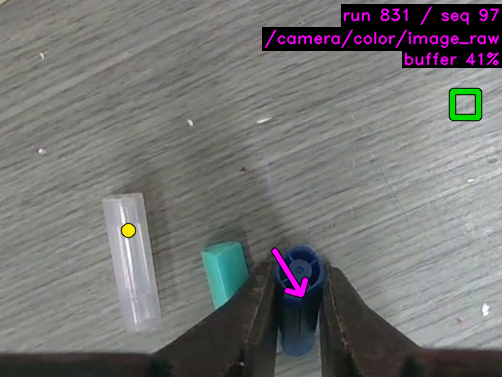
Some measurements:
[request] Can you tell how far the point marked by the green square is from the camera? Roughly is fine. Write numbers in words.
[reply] fourteen centimetres
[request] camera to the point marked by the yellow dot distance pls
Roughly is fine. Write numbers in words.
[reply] fourteen centimetres
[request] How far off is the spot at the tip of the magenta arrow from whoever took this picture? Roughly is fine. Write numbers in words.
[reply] thirteen centimetres
